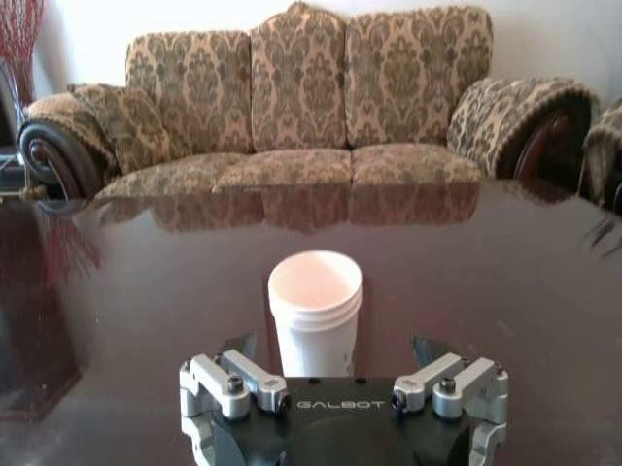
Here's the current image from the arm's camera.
i need the depth for point (x=6, y=349)
Approximately 37 centimeters
Is point (x=418, y=52) in front of point (x=346, y=177), as seen from the camera?
Nope
Is it the case that point (x=137, y=41) lies farther from the camera than point (x=157, y=224)?
Yep
closest to cam between point (x=251, y=57) and point (x=91, y=33)?
Point (x=251, y=57)
